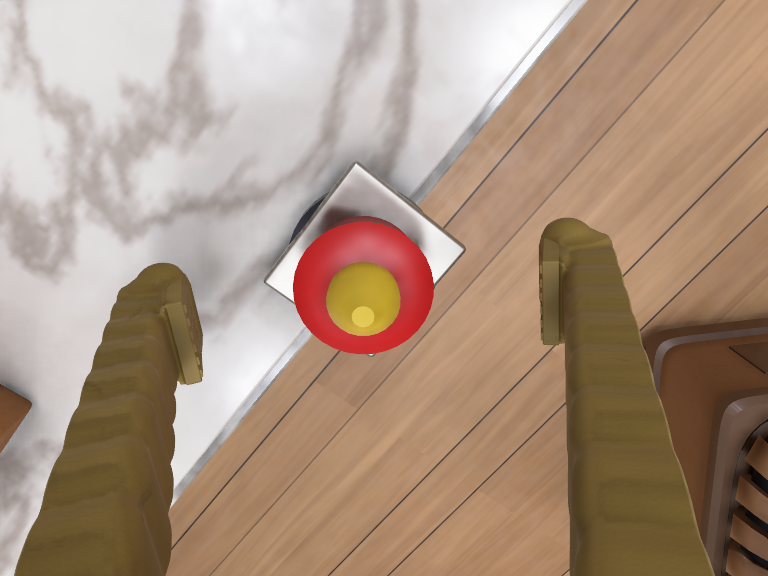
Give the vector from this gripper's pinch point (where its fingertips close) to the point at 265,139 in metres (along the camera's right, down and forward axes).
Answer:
(-0.045, -0.064, 0.009)

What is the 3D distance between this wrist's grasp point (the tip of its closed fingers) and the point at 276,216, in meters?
0.06

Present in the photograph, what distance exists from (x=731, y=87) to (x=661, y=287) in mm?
431

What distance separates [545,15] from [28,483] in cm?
34.8

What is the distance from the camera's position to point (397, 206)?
241 millimetres

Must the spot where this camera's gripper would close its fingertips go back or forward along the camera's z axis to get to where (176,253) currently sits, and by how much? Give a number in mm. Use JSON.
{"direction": "forward", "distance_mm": 26}

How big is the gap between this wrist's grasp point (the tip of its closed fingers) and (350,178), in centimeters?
4.6

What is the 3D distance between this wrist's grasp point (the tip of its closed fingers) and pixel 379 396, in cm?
113.1

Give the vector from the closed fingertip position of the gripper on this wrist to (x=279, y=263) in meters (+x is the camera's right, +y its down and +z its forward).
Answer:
(-0.040, -0.010, 0.015)

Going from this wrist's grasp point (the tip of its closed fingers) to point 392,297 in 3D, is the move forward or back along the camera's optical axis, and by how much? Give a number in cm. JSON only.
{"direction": "back", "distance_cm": 2.9}

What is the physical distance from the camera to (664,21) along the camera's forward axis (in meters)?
1.06

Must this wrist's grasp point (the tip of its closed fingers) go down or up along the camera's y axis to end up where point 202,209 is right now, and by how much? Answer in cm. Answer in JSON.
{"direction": "up", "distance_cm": 3.5}

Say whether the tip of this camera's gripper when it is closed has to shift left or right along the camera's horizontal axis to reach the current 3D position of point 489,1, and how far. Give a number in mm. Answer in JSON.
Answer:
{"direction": "right", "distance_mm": 50}

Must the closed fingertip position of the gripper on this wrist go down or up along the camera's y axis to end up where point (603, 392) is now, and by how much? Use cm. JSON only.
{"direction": "down", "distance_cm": 2.3}

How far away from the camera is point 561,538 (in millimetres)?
1501

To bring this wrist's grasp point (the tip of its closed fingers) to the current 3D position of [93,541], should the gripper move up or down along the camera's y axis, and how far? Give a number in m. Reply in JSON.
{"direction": "down", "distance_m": 0.042}

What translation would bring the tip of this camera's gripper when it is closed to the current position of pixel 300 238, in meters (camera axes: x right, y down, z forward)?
(-0.030, -0.021, 0.011)

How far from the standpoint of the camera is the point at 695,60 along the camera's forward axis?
109.1 cm

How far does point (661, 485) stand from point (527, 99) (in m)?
1.13

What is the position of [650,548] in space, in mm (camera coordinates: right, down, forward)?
(37, 36, 77)
